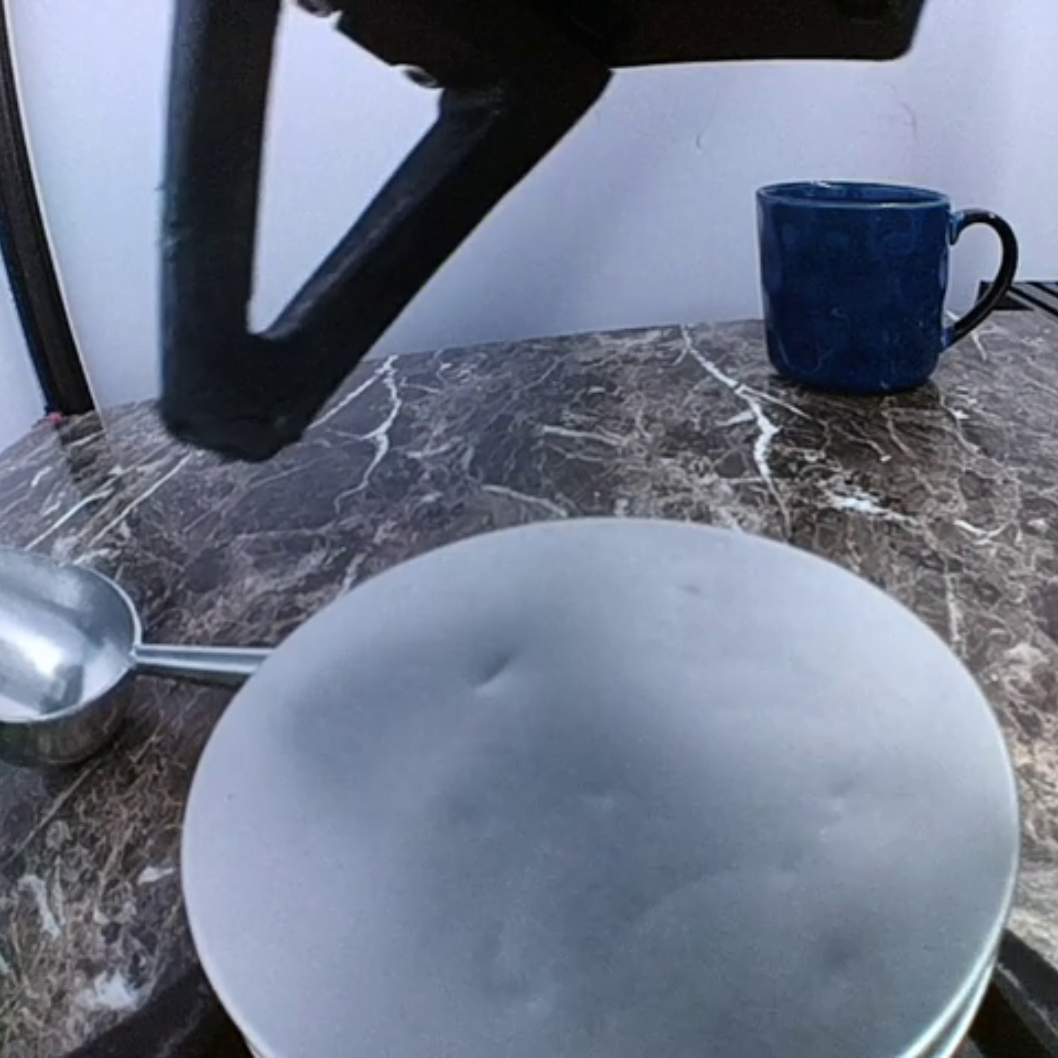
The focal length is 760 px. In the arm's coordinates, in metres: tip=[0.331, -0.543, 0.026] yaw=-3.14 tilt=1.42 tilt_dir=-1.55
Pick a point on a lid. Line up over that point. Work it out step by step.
Lid: pixel (585, 787)
Spot straight below the gripper: (614, 932)
Gap right in the picture ≈ 0.001 m
Gap up in the picture ≈ -0.006 m, after correcting for the viewing angle (in raw pixels, the point is above the landing spot)
Picture right, in the arm's axes = (cos(yaw), sin(yaw)) = (cos(-3.14), sin(-3.14)) = (-1.000, -0.002)
Picture up, in the arm's axes = (-sin(yaw), cos(yaw)) = (0.002, -1.000)
Move = gap right * picture right + gap up * picture up = 0.001 * (-1.000, -0.002) + (-0.006) * (0.002, -1.000) = (-0.001, 0.006) m
Target = tip + move = (0.331, -0.543) + (-0.001, 0.006) = (0.330, -0.537) m
Distance to move = sqrt((-0.001)^2 + 0.006^2) = 0.006 m
Lined up already (within 0.02 m)? 0.006 < 0.02, so yes
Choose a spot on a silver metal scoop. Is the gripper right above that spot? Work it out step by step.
Silver metal scoop: pixel (27, 644)
Spot straight below the gripper: (614, 932)
Gap right in the picture ≈ -0.160 m
Gap up in the picture ≈ 0.072 m
Picture right, in the arm's axes = (cos(yaw), sin(yaw)) = (cos(-3.14), sin(-3.14)) = (-1.000, -0.002)
Picture up, in the arm's axes = (-sin(yaw), cos(yaw)) = (0.002, -1.000)
Move = gap right * picture right + gap up * picture up = -0.160 * (-1.000, -0.002) + 0.072 * (0.002, -1.000) = (0.160, -0.072) m
Target = tip + move = (0.331, -0.543) + (0.160, -0.072) = (0.491, -0.615) m
Distance to move = sqrt(0.160^2 + (-0.072)^2) = 0.175 m
Lined up (within 0.02 m)? 0.175 >= 0.02, so no
